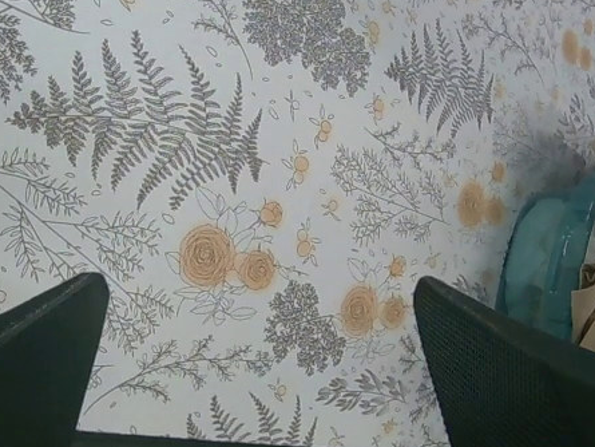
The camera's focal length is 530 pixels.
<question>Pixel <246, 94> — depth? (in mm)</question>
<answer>345</answer>
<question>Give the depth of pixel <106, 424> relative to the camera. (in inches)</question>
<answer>11.5</answer>
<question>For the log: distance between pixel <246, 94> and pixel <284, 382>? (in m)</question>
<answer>0.201</answer>
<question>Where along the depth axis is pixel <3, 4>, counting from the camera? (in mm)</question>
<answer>250</answer>
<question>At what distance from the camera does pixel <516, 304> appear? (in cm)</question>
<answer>52.5</answer>
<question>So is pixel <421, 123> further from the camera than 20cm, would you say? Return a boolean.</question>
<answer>true</answer>
